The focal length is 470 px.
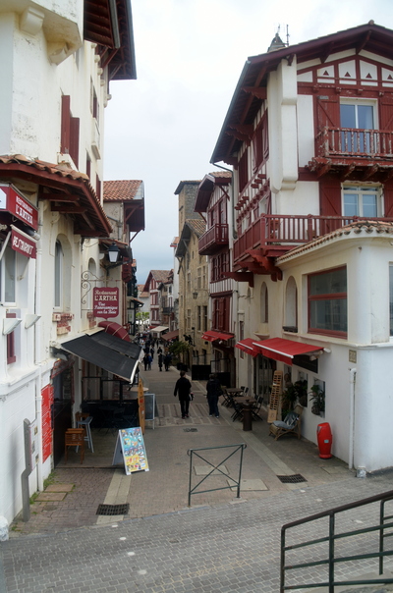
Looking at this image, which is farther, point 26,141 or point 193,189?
point 193,189

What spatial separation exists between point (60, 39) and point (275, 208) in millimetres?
8540

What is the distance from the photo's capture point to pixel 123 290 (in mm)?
23969

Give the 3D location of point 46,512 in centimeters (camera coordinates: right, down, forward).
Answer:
(-243, 350, 757)

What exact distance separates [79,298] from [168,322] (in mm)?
48006

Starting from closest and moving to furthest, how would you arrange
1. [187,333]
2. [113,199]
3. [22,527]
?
[22,527]
[113,199]
[187,333]

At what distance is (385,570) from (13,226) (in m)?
6.22

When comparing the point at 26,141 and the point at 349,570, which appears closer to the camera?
the point at 349,570

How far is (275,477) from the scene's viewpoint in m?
9.34

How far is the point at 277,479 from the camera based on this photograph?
9227 mm

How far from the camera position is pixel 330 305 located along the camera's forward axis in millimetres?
11164

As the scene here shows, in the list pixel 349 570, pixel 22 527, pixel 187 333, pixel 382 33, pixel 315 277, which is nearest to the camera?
pixel 349 570

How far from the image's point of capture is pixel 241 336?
71.2 ft

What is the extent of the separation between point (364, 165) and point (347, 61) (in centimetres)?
380

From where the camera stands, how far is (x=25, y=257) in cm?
784

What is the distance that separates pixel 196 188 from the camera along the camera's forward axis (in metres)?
42.5

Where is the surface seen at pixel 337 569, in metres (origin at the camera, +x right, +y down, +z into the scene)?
(1.72, 3.33, 5.68)

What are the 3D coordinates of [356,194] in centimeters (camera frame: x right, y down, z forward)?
(518, -330, 1516)

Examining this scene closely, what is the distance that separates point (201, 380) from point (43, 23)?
21.5 metres

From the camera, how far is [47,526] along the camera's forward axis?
7023 millimetres

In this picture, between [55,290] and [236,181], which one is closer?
[55,290]

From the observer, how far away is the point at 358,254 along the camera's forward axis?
9523 millimetres

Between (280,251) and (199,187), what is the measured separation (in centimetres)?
1667
